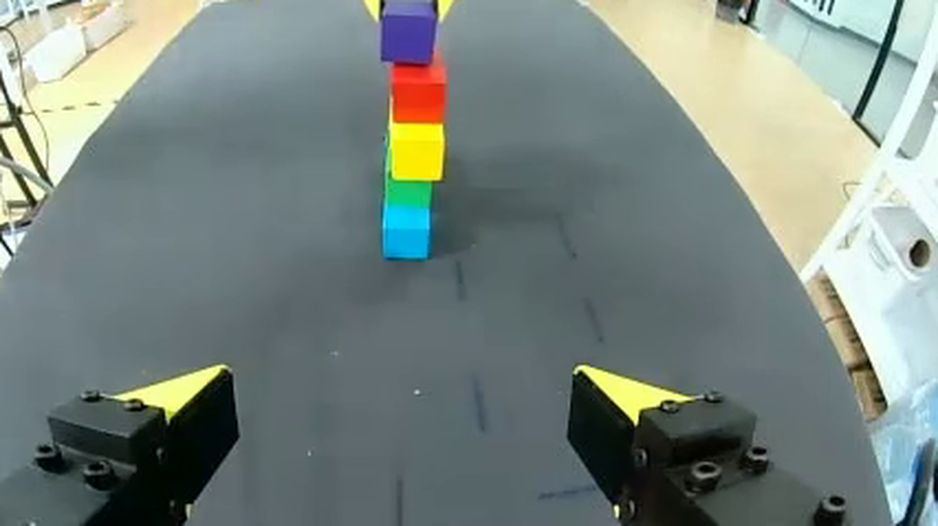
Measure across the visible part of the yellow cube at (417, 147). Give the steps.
True span: about 3.2 cm
Edges: (417, 124), (417, 179)
Apparent span = 179 - 124 = 55 px
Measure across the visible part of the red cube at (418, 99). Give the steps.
True span: about 3.2 cm
Edges: (418, 67), (418, 122)
Apparent span = 122 - 67 = 55 px
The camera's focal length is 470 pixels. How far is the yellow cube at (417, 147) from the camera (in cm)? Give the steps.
Depth = focal length * true span / apparent span = 470 * 3.2 / 55 = 27.3 cm
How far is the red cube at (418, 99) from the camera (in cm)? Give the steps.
Depth = focal length * true span / apparent span = 470 * 3.2 / 55 = 27.3 cm
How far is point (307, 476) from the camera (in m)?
0.205
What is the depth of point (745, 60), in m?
2.736
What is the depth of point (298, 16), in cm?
65.1
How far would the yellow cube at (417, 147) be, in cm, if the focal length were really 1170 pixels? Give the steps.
Depth = focal length * true span / apparent span = 1170 * 3.2 / 55 = 68.1 cm
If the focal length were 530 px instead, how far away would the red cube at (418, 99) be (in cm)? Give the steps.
Depth = focal length * true span / apparent span = 530 * 3.2 / 55 = 30.8 cm
